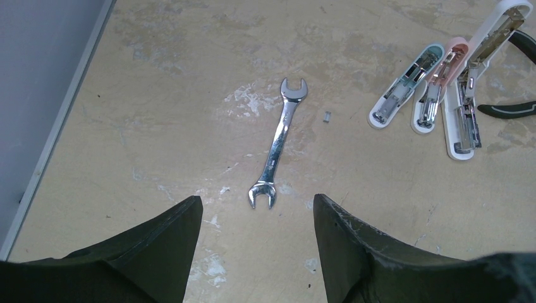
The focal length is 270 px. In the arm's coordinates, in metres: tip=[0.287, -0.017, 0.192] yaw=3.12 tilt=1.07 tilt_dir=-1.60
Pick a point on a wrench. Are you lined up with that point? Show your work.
Wrench: at (263, 187)
Going straight down, the gripper lands at: (262, 210)
Offset right in the image: about 0.001 m
Offset up in the image: about 0.027 m
Image right, in the arm's axes = (cos(yaw), sin(yaw)) = (cos(3.12), sin(3.12)) = (-1.000, 0.022)
Image up, in the arm's axes = (-sin(yaw), cos(yaw)) = (-0.022, -1.000)
Move = offset right * image right + offset up * image up = 0.001 * (-1.000, 0.022) + 0.027 * (-0.022, -1.000) = (-0.002, -0.027) m
New position = tip + move = (0.287, -0.017) + (-0.002, -0.027) = (0.285, -0.044) m
Distance to move = sqrt((-0.002)^2 + (-0.027)^2) = 0.027 m
Lined up (within 0.02 m)? 0.027 >= 0.02, so no
